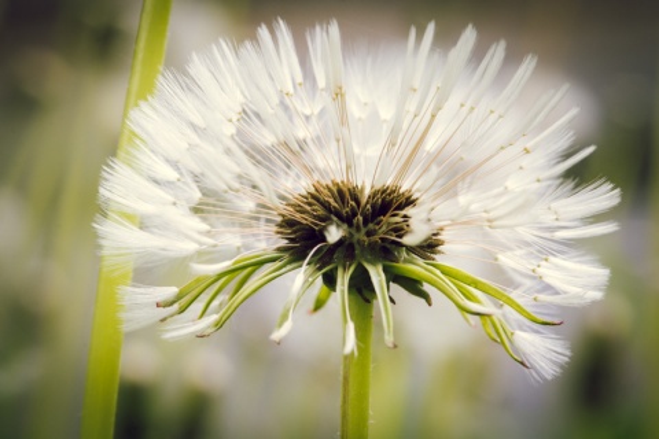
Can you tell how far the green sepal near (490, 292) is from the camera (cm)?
11.5
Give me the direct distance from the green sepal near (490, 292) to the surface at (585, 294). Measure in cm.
1.1
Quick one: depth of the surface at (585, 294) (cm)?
12.2
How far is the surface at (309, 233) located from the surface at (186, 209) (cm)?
1.2
